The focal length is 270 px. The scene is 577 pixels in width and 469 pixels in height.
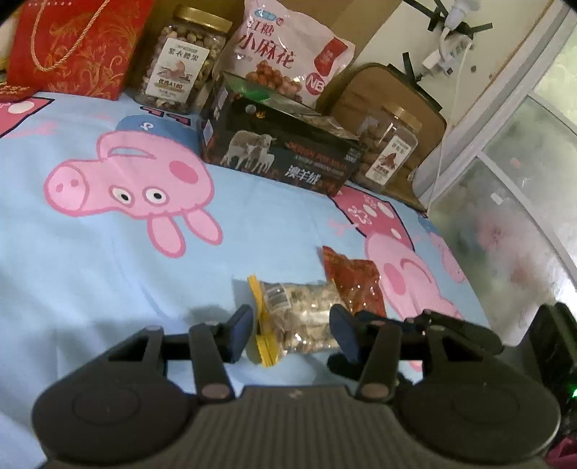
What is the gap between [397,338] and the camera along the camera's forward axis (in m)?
0.084

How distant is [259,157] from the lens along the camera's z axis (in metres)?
0.285

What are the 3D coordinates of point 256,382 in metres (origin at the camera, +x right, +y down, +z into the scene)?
(-0.023, 0.080, 0.146)

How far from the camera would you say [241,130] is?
9.92 inches

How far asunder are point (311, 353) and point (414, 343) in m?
0.108

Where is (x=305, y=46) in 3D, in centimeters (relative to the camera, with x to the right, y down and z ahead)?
(1.8, -33.4, 35.4)

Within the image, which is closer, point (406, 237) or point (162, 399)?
point (162, 399)

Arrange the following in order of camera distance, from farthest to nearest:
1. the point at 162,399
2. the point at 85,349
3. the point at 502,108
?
the point at 502,108
the point at 85,349
the point at 162,399

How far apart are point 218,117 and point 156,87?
0.141 metres

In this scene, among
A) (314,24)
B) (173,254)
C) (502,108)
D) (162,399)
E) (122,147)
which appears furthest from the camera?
(502,108)

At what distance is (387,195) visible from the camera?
542 millimetres

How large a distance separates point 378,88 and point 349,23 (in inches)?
6.29

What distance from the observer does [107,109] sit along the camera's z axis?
23.6 cm

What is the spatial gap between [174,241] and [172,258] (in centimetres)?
1.5

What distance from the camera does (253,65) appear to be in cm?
33.8

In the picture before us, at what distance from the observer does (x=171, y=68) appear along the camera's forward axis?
26.4 cm

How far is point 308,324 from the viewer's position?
164 mm

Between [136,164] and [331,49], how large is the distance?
396 mm

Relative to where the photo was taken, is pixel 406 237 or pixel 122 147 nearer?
pixel 122 147

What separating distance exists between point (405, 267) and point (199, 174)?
0.952 feet

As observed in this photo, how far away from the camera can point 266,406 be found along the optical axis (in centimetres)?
5.5

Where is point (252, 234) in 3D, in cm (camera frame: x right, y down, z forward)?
(-3.7, -1.2, 23.0)
